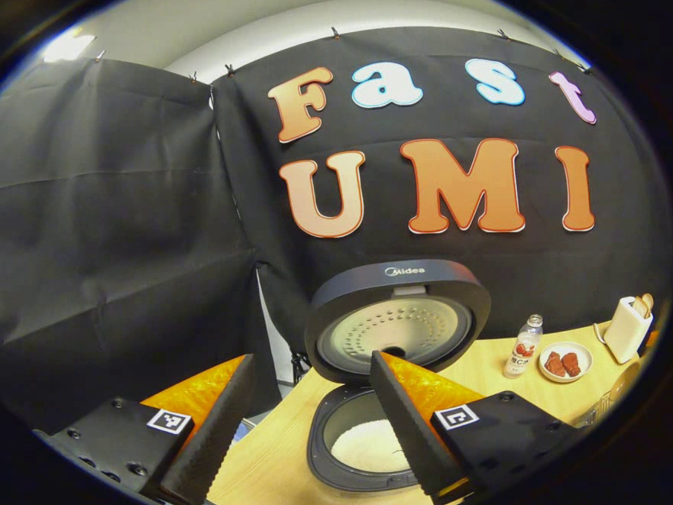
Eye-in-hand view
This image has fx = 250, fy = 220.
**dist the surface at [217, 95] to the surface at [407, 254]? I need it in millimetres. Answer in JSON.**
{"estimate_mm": 1176}

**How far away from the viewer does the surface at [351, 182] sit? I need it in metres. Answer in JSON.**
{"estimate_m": 0.751}

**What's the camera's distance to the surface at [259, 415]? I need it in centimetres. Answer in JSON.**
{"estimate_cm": 105.2}

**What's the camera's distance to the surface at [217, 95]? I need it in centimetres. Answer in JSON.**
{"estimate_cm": 84.6}

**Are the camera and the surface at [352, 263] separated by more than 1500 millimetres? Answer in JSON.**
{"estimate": false}

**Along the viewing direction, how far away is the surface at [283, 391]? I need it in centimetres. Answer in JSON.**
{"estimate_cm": 127.0}

